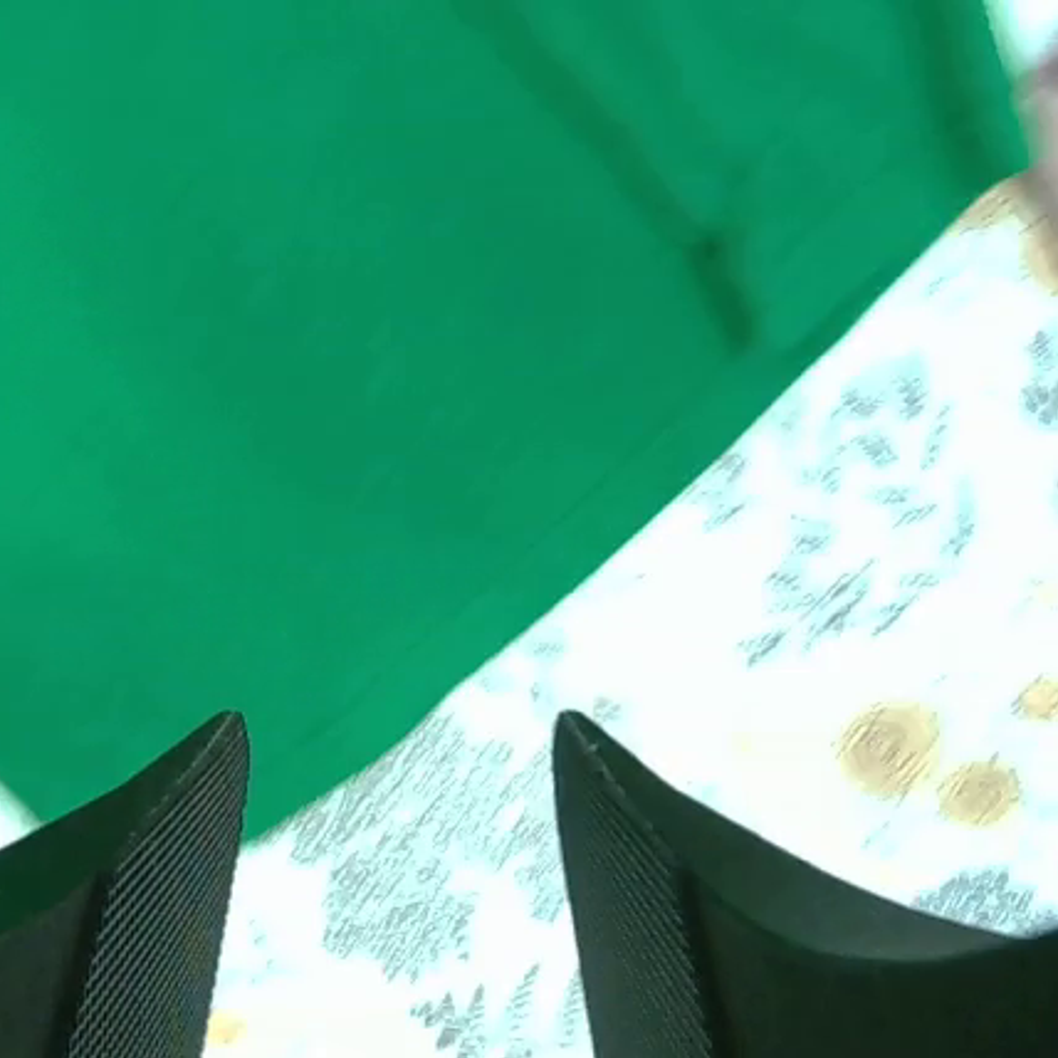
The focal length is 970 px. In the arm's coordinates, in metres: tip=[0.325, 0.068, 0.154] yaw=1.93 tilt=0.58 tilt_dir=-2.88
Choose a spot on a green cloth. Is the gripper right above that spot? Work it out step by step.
Green cloth: at (149, 364)
Going straight down, the gripper lands at: (374, 527)
Offset right in the image ≈ -0.062 m
Offset up in the image ≈ 0.047 m
Image right, in the arm's axes = (cos(yaw), sin(yaw)) = (cos(1.93), sin(1.93)) = (-0.352, 0.936)
Image up, in the arm's axes = (-sin(yaw), cos(yaw)) = (-0.936, -0.352)
Move = offset right · image right + offset up · image up = -0.062 · (-0.352, 0.936) + 0.047 · (-0.936, -0.352) = (-0.022, -0.075) m
Target = tip + move = (0.325, 0.068) + (-0.022, -0.075) = (0.303, -0.007) m
Length of the move = √((-0.022)² + (-0.075)²) = 0.078 m
Lined up (within 0.02 m)? 0.078 ≥ 0.02, so no
